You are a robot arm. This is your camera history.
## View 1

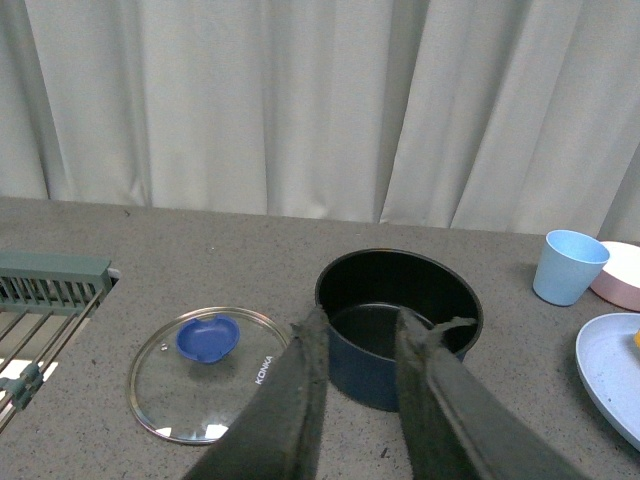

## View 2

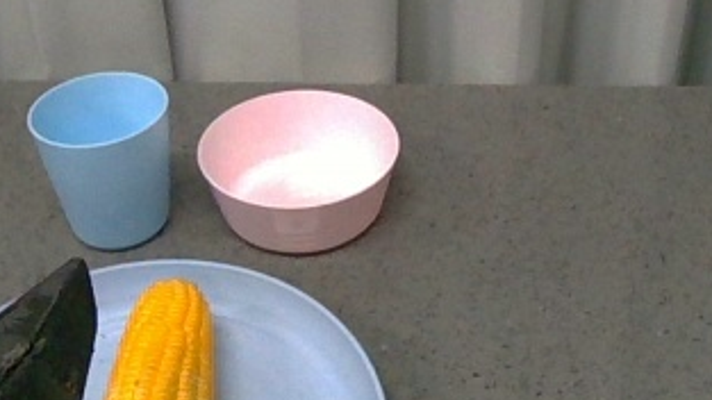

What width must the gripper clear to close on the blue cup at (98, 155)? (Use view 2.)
It measures about 7 cm.
